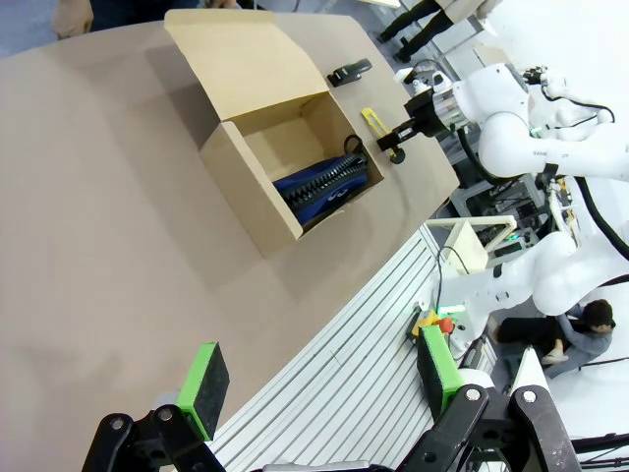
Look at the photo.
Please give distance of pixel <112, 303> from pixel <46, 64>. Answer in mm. 361 mm
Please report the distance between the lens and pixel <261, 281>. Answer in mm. 497 mm
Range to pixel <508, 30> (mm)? 2869 mm
